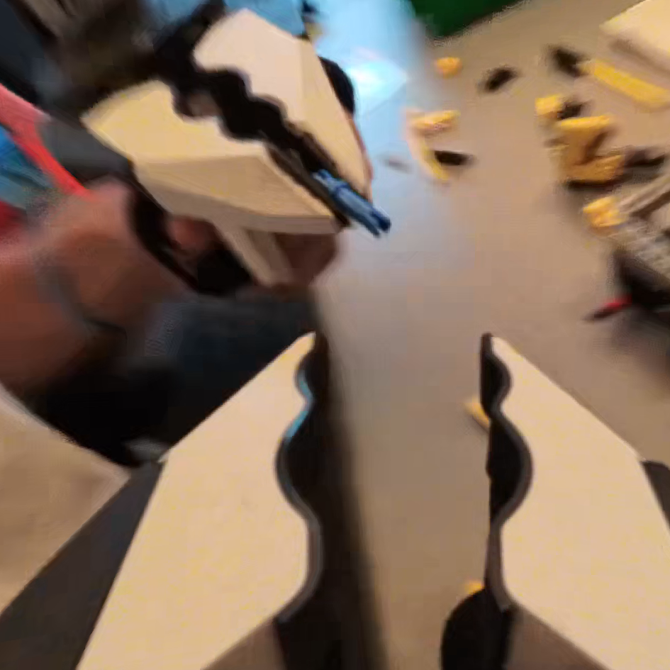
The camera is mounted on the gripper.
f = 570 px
Any idea how far the surface at column 515, row 643 is from the surface at column 110, row 82? Tell me briefly. -> Best guess: 20.8 cm.
Give the depth of the surface at column 441, row 629 relative to the camera. Tell me briefly. -> Approximately 19.3 cm.
Depth to the surface at column 196, row 236, please. Tell me briefly. -> About 20.1 cm.
